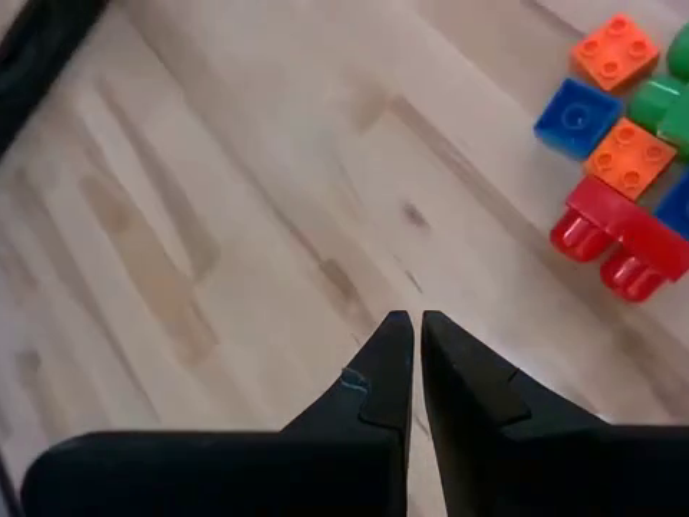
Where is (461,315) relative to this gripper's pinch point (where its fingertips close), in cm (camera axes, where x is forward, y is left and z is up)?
(16.9, -5.2, -1.7)

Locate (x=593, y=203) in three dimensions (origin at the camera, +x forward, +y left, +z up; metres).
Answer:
(0.221, -0.123, 0.027)

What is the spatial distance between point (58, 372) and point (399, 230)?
350 mm

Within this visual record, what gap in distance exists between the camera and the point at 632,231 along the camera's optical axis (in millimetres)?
211

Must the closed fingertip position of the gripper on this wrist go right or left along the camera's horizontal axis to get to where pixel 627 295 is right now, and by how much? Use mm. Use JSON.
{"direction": "right", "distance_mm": 120}

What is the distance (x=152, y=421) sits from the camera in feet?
1.261

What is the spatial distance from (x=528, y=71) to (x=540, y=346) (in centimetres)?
16.2

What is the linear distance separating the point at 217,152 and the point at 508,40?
23.0 centimetres

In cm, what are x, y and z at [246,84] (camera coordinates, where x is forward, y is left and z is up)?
(36.9, 7.6, 13.6)

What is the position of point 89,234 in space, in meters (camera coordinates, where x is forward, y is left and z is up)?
(0.439, 0.229, 0.022)

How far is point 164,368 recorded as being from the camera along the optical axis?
384mm

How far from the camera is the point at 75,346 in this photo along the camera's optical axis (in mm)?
436

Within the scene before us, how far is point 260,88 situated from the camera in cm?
36.2

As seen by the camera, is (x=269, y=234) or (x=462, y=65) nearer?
(x=462, y=65)

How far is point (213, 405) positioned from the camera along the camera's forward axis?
1.174ft

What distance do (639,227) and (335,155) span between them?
0.195 m

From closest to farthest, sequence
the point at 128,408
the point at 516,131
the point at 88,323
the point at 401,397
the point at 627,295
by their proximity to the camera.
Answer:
the point at 401,397 → the point at 627,295 → the point at 516,131 → the point at 128,408 → the point at 88,323

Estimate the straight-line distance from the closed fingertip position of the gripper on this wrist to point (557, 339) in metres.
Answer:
0.176

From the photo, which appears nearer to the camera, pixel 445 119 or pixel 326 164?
pixel 445 119

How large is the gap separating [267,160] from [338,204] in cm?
7.1

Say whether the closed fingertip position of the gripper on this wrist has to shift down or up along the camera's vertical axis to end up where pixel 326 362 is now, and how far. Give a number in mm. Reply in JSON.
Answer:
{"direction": "down", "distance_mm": 52}

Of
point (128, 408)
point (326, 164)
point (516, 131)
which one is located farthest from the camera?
point (128, 408)

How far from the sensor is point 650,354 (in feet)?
0.752

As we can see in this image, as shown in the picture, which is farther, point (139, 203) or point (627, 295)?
point (139, 203)

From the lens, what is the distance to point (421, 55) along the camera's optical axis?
0.303 meters

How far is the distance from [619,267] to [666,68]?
113 millimetres

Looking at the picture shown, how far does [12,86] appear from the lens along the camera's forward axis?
466mm
